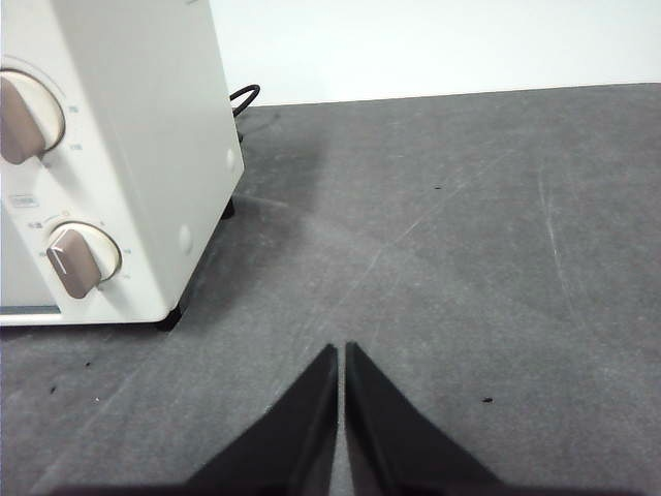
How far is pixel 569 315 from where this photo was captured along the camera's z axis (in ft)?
0.95

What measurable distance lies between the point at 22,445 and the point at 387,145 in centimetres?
43.8

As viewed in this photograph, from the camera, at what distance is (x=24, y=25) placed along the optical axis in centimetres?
18.5

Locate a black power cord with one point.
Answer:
[245,98]

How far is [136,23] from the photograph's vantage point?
0.24 metres

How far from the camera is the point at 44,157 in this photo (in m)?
0.22

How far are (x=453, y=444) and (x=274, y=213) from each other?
36.7 cm

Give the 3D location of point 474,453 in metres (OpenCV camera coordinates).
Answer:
(0.064, 0.097, 0.220)

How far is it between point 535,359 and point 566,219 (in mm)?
164

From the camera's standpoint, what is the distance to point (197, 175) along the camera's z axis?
322 mm

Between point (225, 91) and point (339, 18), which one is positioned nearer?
point (225, 91)

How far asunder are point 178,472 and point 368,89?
579 mm

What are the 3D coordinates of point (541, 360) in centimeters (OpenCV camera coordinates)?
(11.4, 6.4, 26.3)

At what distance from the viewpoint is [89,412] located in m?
0.26

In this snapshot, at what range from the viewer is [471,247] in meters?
0.36

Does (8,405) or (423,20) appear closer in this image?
(8,405)

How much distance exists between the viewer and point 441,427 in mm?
233

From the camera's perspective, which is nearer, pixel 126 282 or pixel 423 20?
pixel 126 282
